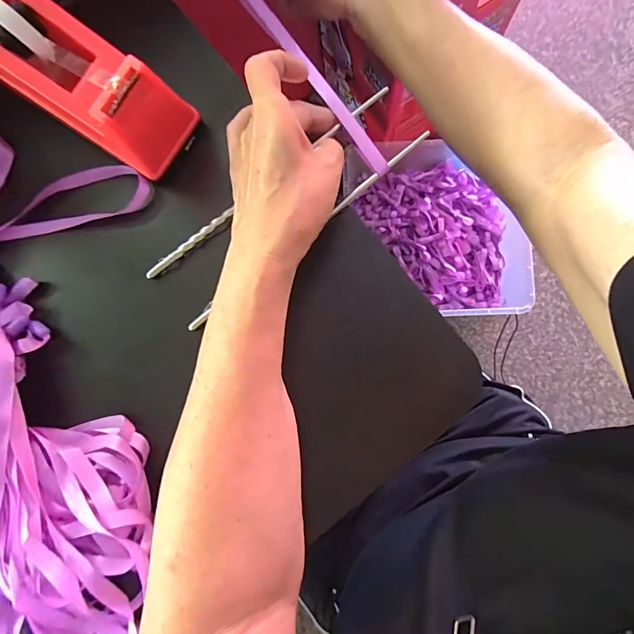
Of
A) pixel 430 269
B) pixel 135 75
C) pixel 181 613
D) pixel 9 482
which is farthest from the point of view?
pixel 430 269

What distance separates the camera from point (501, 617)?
0.659 ft

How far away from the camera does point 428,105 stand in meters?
0.30

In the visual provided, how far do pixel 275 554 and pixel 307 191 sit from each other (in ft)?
0.69

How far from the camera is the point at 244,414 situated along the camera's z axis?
222mm

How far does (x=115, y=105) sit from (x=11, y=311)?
6.55 inches

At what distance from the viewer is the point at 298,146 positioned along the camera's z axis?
23.2 centimetres

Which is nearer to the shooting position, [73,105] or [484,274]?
[73,105]

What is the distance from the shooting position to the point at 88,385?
0.31m

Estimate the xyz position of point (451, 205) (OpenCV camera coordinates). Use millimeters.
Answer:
(245, -202, 669)

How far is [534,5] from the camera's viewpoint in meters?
1.08

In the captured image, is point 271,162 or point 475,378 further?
point 475,378

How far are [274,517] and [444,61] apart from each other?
336 millimetres

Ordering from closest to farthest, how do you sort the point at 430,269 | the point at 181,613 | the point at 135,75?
the point at 181,613
the point at 135,75
the point at 430,269

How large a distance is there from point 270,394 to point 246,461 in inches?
1.55

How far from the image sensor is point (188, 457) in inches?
8.59

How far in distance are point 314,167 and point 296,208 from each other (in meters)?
0.03

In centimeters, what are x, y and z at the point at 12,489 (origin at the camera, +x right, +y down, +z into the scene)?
(-19.1, 10.9, 26.3)

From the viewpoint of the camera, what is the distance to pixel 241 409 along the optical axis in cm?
22.1

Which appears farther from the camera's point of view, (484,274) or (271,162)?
(484,274)

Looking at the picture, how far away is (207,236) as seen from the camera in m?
0.29

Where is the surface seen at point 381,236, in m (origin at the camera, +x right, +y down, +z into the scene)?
(0.118, -0.144, 0.669)

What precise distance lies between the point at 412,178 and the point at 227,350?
1.914 feet
